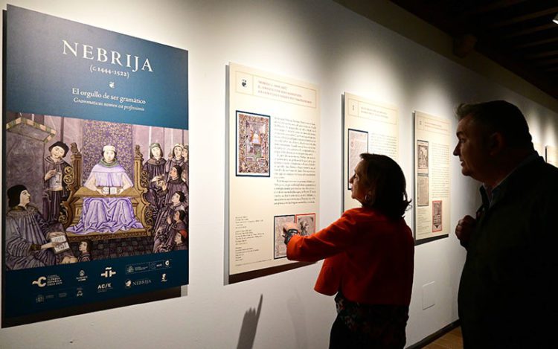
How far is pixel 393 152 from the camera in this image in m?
3.29

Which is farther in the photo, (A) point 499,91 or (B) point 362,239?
(A) point 499,91

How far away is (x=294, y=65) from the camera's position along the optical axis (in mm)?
2506

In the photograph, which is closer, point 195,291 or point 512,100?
point 195,291

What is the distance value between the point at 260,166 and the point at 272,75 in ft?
1.87

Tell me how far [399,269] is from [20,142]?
5.65ft

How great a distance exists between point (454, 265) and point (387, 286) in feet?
9.49

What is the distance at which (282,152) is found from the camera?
235 cm

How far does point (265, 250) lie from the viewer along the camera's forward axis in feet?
7.34

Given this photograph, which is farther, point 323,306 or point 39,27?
point 323,306

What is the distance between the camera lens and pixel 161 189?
1771 millimetres

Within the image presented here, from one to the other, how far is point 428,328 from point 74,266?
11.5 feet

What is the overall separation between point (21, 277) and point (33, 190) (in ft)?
1.08

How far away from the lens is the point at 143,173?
172 centimetres

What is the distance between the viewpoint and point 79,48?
154cm

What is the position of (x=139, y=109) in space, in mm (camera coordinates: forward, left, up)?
(1710, 639, 296)

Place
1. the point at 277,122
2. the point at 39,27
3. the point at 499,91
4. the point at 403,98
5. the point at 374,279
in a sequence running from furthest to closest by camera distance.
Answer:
the point at 499,91 → the point at 403,98 → the point at 277,122 → the point at 374,279 → the point at 39,27

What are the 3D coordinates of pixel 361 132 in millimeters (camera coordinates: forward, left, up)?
(2967, -659, 337)

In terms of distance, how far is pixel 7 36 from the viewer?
1375mm

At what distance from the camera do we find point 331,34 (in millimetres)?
2789

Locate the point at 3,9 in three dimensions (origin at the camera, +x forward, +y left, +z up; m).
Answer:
(1.40, 1.03, 0.62)

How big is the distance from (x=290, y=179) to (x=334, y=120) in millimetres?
681

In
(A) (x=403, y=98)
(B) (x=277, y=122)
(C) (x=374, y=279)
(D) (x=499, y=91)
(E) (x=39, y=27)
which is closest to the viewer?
(E) (x=39, y=27)
